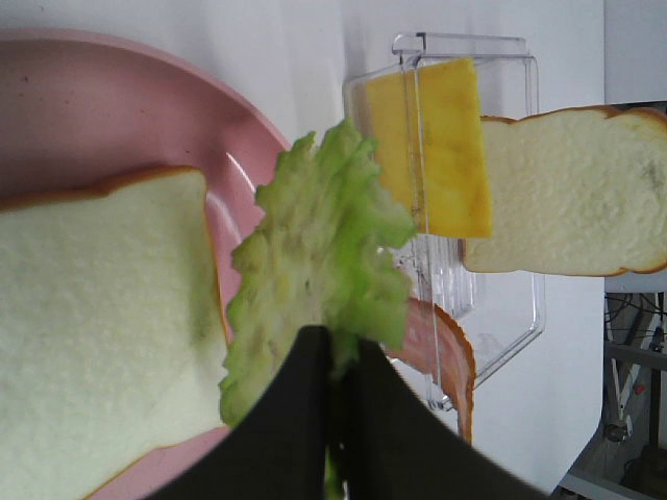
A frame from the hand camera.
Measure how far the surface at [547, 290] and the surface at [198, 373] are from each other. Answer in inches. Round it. 16 inches.
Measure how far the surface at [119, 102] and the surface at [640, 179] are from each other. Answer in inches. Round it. 11 inches.
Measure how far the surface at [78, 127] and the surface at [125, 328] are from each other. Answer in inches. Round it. 3 inches.
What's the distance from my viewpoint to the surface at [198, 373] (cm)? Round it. 20 centimetres.
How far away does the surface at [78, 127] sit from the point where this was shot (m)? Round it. 0.18 metres.
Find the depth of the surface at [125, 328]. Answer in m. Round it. 0.18 metres.
